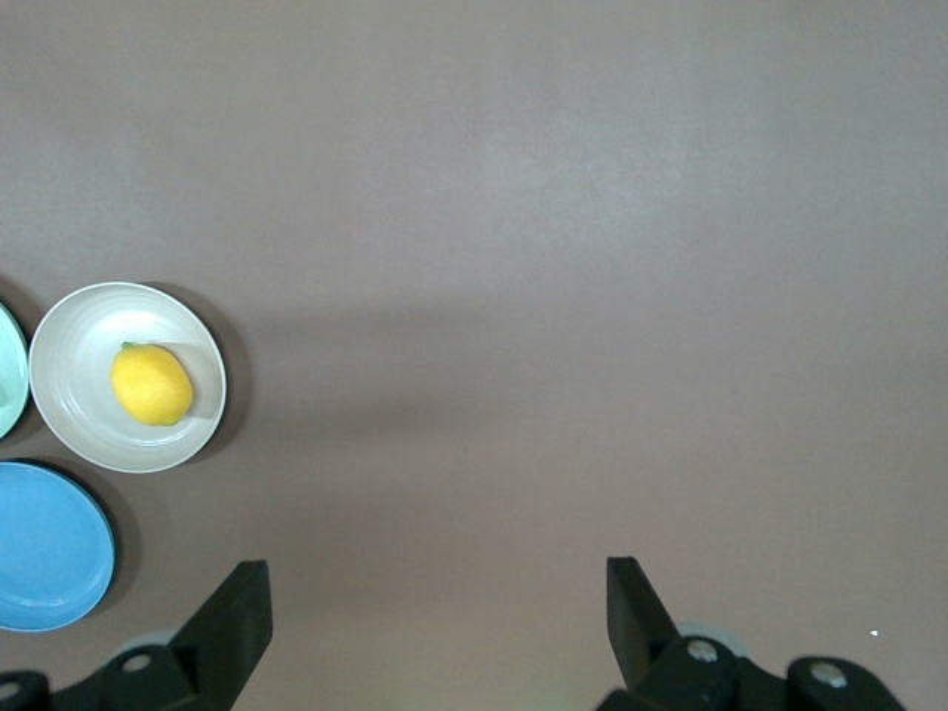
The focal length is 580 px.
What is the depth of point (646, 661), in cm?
11.5
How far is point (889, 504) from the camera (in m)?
0.619
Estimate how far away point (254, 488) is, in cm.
61.9
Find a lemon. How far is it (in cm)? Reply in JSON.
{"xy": [153, 388], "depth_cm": 53.9}
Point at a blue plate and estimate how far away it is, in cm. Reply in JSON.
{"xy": [57, 547], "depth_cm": 62.5}
